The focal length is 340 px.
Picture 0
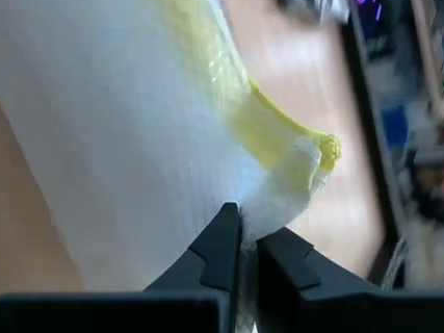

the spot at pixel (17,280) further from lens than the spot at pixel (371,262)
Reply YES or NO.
NO
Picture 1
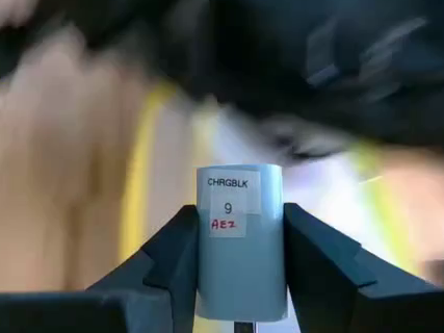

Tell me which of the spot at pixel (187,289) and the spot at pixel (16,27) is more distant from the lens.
the spot at pixel (16,27)
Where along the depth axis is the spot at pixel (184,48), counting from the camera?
17.4 cm
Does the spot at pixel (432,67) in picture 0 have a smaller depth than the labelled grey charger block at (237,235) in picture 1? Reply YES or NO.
NO
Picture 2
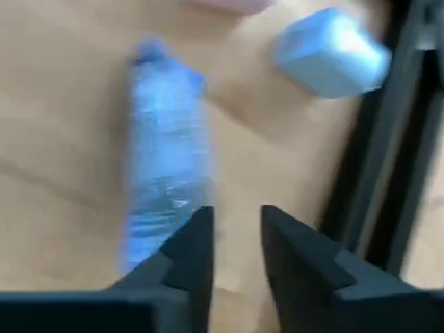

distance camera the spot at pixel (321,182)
21.8 cm
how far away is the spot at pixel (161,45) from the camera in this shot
15.7 cm
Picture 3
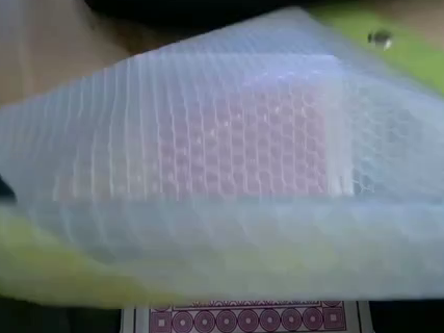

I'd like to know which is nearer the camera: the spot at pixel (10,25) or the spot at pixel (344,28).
the spot at pixel (344,28)
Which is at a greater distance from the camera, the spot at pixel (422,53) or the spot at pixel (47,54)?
the spot at pixel (47,54)
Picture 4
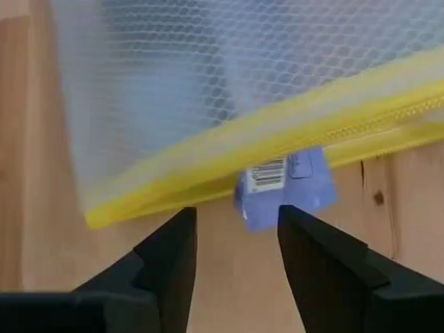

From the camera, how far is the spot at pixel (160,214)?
15.9 cm
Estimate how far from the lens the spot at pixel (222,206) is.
15.4 cm
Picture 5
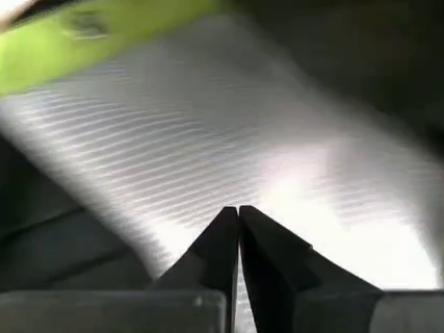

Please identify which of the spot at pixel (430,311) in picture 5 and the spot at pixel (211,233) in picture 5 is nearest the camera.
the spot at pixel (430,311) in picture 5
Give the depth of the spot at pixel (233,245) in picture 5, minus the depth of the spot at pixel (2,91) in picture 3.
-17.1 cm
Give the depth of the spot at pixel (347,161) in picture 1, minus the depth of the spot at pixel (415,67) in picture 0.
-211.2 cm
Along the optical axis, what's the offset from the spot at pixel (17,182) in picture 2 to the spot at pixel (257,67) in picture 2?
5.8 cm
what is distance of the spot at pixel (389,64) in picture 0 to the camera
259.9 cm
